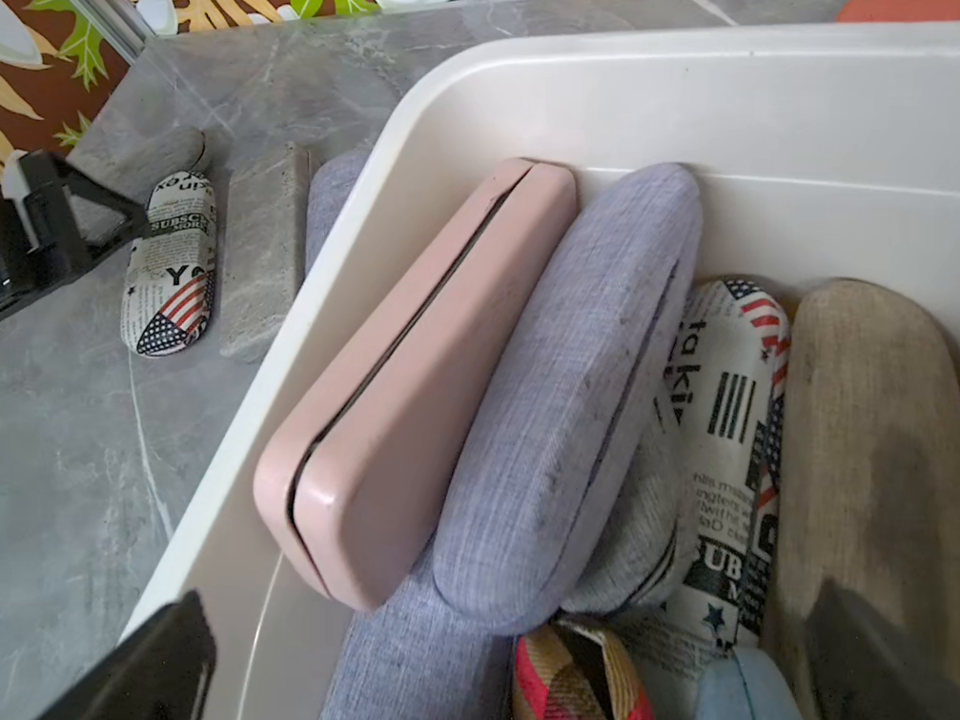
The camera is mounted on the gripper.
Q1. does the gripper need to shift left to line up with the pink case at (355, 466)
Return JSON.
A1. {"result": true}

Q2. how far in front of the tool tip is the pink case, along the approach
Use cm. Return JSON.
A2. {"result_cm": 6.7}

